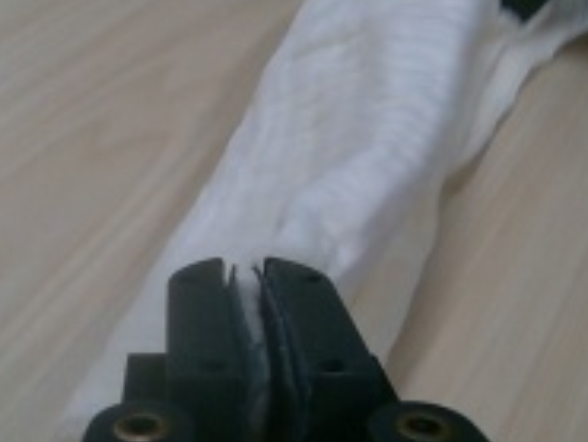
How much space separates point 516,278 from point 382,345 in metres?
0.051

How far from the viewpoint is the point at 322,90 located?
8.51 inches

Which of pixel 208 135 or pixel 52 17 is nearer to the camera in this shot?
pixel 208 135

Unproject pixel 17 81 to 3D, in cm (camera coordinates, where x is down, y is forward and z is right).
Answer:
(-5.0, 23.6, -9.8)

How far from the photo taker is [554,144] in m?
0.250

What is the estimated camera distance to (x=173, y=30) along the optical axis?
0.268 meters

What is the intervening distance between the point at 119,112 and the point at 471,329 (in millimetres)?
131

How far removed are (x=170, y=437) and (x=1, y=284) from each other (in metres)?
0.130

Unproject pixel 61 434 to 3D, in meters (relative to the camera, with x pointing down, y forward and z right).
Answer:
(0.050, 0.153, -0.054)

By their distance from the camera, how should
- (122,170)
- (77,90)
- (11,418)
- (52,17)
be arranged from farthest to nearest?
(52,17), (77,90), (122,170), (11,418)

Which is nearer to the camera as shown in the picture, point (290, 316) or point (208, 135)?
point (290, 316)

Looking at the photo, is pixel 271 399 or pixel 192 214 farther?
pixel 192 214

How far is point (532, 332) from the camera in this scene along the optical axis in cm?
19.6

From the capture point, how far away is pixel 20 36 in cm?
25.4

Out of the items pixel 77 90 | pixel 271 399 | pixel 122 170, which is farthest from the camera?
pixel 77 90

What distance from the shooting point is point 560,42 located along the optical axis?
0.289 meters

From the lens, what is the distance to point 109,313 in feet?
0.584

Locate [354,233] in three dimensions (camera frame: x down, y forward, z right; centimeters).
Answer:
(0.3, 15.9, 1.3)

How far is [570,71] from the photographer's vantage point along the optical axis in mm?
281

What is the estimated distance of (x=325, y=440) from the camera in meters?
0.077

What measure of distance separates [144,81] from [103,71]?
0.052ft

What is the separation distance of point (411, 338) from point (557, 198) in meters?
0.077
